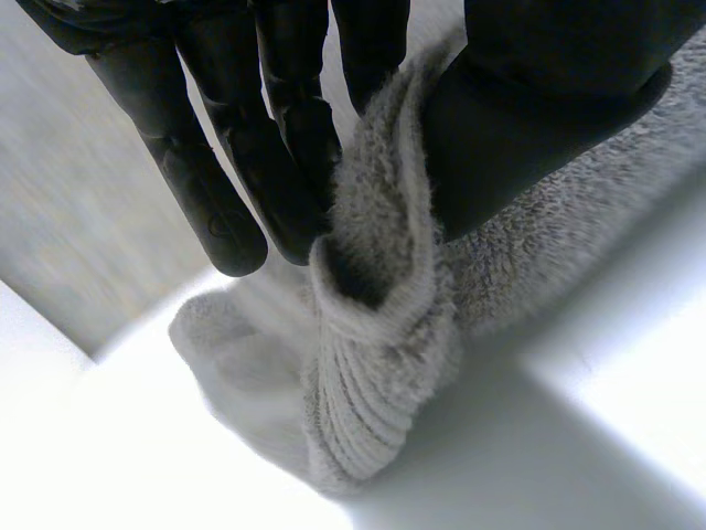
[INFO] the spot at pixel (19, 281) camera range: 57.1 cm
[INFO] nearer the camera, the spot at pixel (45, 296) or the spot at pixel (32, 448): the spot at pixel (32, 448)
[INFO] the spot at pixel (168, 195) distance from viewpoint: 58.9 cm
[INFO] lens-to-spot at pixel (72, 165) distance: 54.9 cm
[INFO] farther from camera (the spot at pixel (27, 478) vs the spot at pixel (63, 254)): the spot at pixel (63, 254)
